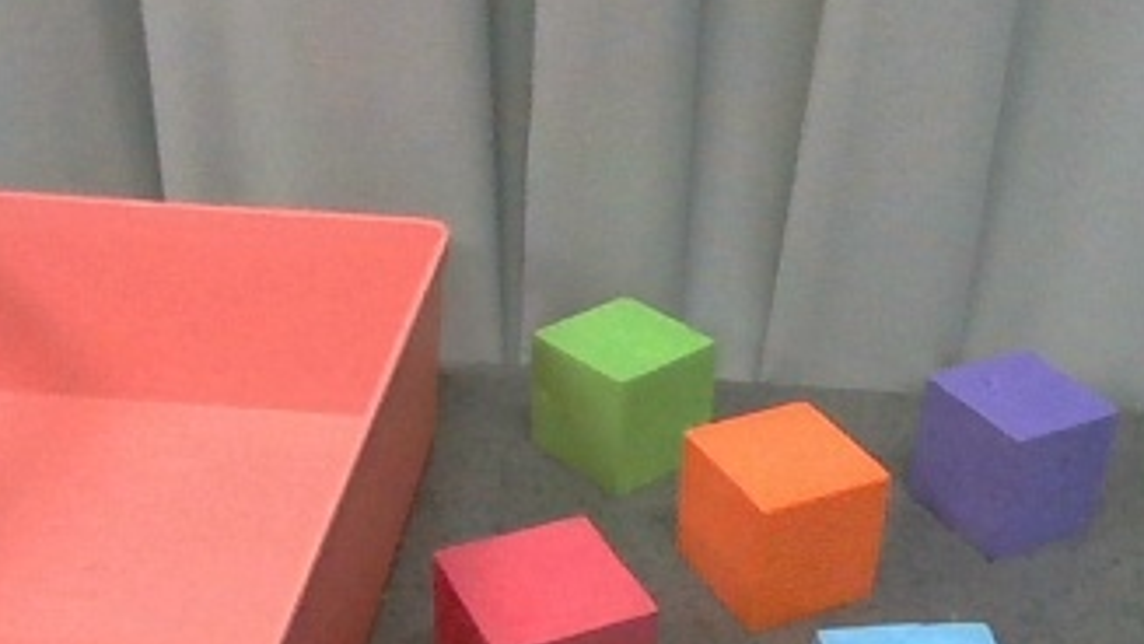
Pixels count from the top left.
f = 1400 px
> I need the width of the purple cube.
A) 5.2 centimetres
B) 8.2 centimetres
C) 3.3 centimetres
B)
> I'd like the distance from the camera to the purple cube.
A) 117.4 centimetres
B) 14.2 centimetres
C) 58.1 centimetres
D) 28.7 centimetres
C)
